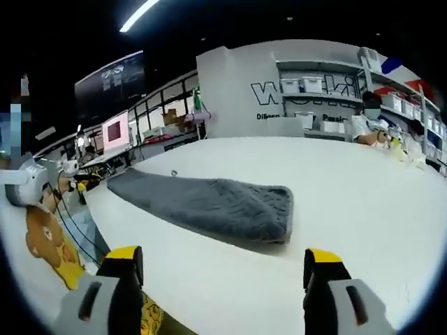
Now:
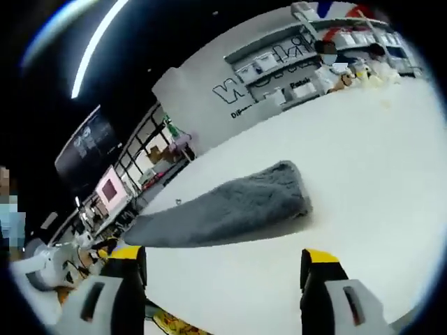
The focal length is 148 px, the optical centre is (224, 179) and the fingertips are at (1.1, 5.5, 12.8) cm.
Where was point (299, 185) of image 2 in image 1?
[288, 217]
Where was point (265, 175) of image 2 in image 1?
[262, 191]
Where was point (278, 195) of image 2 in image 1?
[266, 217]
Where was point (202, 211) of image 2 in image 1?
[192, 194]
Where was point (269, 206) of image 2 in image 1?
[255, 223]
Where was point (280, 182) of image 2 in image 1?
[273, 205]
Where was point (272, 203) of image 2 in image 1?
[258, 221]
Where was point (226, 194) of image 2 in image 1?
[220, 190]
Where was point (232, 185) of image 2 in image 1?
[230, 184]
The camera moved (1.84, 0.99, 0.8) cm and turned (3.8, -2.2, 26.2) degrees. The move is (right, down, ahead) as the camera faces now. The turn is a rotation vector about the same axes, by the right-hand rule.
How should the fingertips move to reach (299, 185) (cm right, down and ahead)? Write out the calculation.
In image 1: (288, 217)
Lens distortion: too large to triangulate
Depth by eye ~ 18.0 cm
Right of the camera ~ 10.1 cm
Down from the camera ~ 0.9 cm
From the fingertips = (right, down, depth) - fingertips = (10.1, 0.9, 18.0) - (1.1, 5.5, 12.8) = (9.0, -4.6, 5.2) cm
Would the fingertips close on that exact spot? no
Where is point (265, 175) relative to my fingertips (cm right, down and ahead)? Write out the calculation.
In image 1: (262, 191)
Lens distortion: small
With the camera's turn undone = (262, 191) rotated by (-3.8, 2.2, -26.2) degrees = (272, 181)
Parallax in x = 272 - 265 = 7 px, too small to triangulate
Depth by eye ~ 28.7 cm
Right of the camera ~ 8.2 cm
Down from the camera ~ -0.7 cm
From the fingertips = (right, down, depth) - fingertips = (8.2, -0.7, 28.7) - (1.1, 5.5, 12.8) = (7.1, -6.2, 15.9) cm
Would the fingertips close on that exact spot? no
